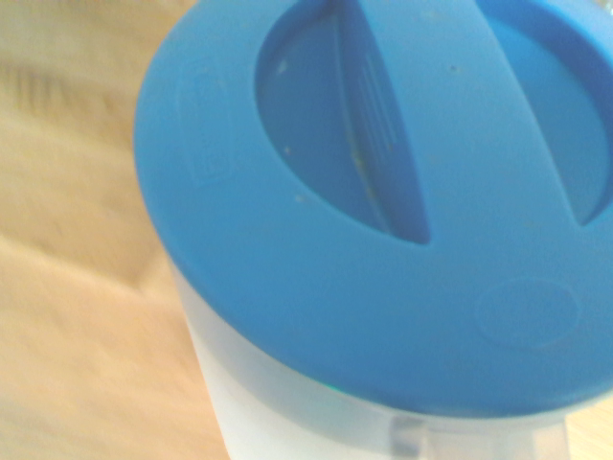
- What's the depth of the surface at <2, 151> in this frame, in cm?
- 44.5 cm
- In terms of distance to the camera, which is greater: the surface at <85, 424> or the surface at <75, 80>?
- the surface at <75, 80>
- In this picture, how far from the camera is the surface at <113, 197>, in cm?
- 43.7 cm
